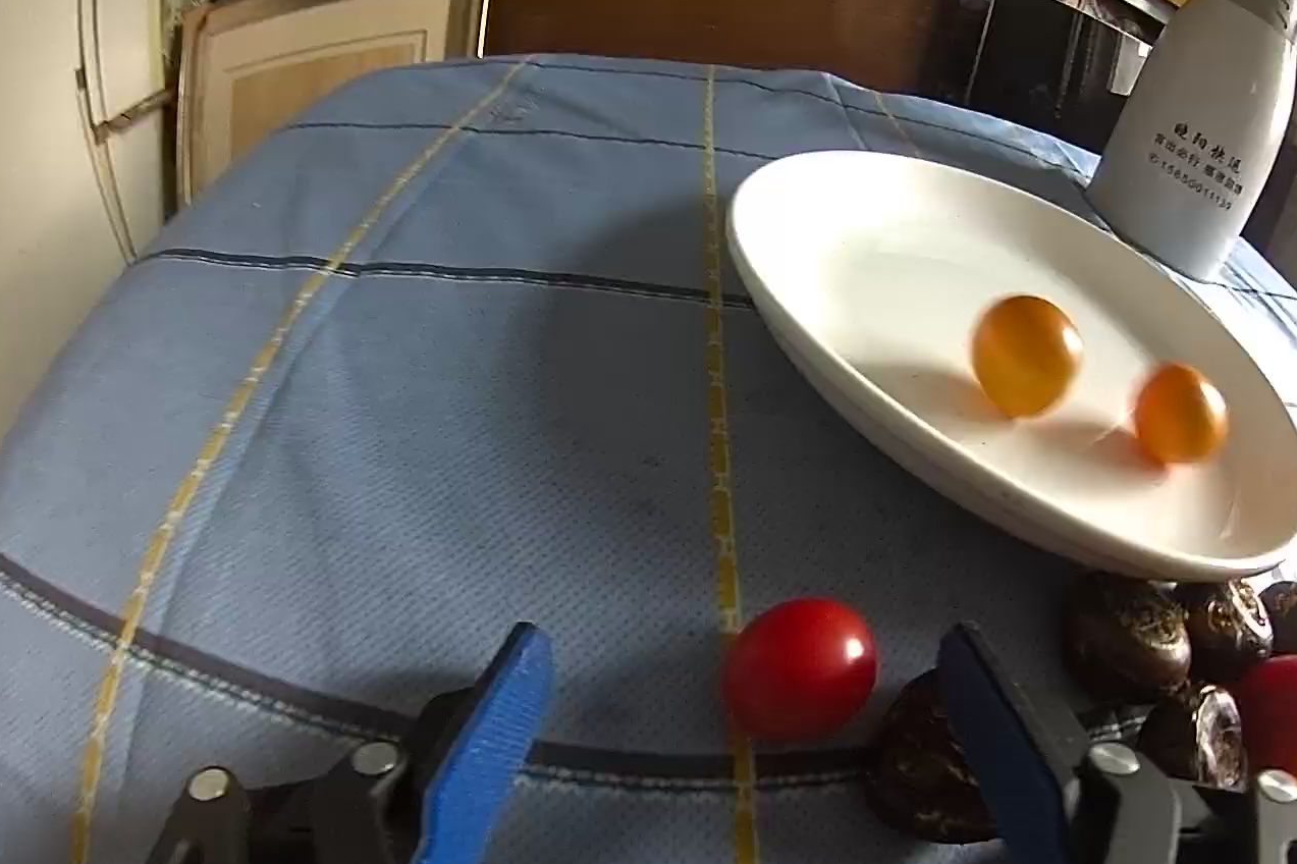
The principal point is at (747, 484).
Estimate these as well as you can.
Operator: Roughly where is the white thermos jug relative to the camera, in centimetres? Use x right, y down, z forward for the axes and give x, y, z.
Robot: (34.0, -25.7, 31.9)
